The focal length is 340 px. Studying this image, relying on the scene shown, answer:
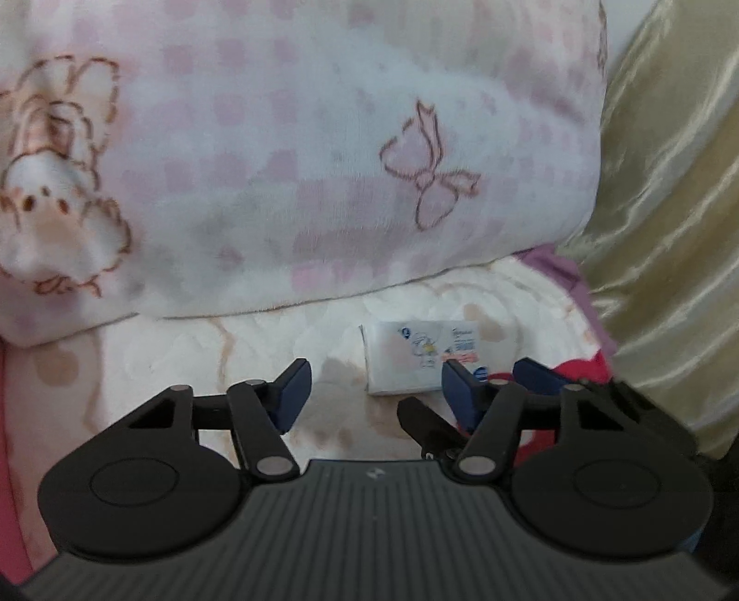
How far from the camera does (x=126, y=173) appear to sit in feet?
0.402

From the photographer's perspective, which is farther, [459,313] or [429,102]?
[459,313]

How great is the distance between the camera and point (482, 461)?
6.1cm

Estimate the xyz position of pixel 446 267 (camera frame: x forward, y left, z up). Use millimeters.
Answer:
(254, -54, 13)

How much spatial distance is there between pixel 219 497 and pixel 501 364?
225 mm

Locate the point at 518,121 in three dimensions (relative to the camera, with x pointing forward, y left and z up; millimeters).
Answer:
(202, -100, 112)

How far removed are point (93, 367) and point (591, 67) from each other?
0.422 meters

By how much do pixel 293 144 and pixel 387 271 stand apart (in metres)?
0.105

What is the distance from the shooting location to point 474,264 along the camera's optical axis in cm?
27.6

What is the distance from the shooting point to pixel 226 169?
5.76 inches

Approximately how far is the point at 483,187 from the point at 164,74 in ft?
0.641

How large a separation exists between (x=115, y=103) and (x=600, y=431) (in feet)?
0.697

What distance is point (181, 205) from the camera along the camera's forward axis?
0.471 feet

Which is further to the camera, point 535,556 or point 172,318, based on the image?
point 172,318

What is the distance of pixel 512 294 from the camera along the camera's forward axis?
28.0 centimetres

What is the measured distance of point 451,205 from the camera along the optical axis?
0.686ft

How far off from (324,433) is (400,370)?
0.056m

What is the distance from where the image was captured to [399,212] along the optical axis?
196 mm

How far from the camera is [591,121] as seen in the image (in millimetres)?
241

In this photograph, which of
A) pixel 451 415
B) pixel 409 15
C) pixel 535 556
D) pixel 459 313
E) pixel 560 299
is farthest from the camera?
pixel 560 299

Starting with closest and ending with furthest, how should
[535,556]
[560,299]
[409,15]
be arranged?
1. [535,556]
2. [409,15]
3. [560,299]

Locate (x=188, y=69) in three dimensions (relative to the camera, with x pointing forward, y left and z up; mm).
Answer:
(119, 85, 99)

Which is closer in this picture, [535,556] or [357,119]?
[535,556]
